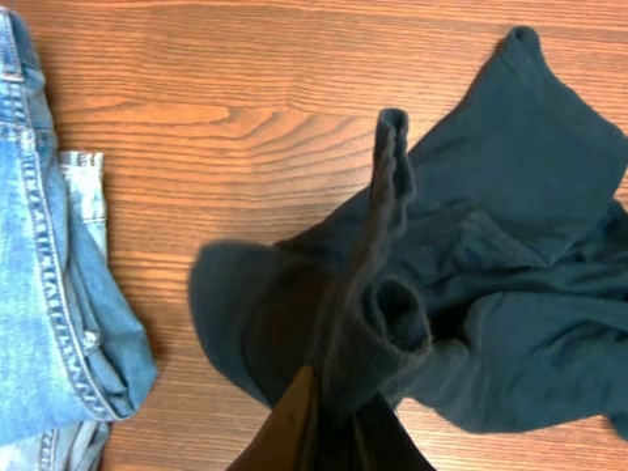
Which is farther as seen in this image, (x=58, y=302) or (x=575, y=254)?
(x=575, y=254)

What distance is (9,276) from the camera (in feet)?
0.886

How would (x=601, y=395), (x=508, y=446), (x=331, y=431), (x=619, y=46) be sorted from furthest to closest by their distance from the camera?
(x=619, y=46) > (x=508, y=446) > (x=601, y=395) > (x=331, y=431)

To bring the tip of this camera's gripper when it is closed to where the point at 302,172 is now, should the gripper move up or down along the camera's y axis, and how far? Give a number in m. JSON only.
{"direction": "up", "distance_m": 0.085}

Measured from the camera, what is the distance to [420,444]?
321mm

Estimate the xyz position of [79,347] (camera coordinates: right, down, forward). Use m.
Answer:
(-0.146, 0.070, 0.272)

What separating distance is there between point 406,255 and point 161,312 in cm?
19.4

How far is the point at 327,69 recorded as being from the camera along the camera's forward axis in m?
0.349

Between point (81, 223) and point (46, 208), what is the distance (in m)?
0.028

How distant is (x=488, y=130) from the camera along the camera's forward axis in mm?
332

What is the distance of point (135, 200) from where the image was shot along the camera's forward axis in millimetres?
344

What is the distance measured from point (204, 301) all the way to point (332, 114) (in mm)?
178

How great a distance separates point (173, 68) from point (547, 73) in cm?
30.7

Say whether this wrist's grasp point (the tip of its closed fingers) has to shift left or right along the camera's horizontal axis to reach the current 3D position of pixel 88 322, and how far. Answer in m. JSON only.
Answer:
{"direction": "left", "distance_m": 0.154}

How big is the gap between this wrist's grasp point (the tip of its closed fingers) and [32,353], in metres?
0.245

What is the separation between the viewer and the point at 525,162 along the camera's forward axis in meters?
0.329

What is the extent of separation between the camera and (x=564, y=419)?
11.74 inches

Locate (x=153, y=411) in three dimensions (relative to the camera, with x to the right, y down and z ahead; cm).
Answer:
(-12.2, 13.4, 32.9)

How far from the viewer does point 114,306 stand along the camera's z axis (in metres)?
0.302

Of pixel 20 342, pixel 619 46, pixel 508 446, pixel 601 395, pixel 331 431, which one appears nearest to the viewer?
pixel 331 431

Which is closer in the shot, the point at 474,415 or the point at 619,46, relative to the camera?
the point at 474,415

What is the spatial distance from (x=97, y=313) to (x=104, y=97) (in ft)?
0.573

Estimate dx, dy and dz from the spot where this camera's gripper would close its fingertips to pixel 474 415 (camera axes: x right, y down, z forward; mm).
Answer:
(115, 100, 213)

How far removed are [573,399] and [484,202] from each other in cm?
15.8

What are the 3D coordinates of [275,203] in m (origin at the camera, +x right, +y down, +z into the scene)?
(-0.030, -0.025, 0.340)

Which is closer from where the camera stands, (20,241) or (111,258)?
(20,241)

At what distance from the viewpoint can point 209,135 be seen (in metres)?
0.347
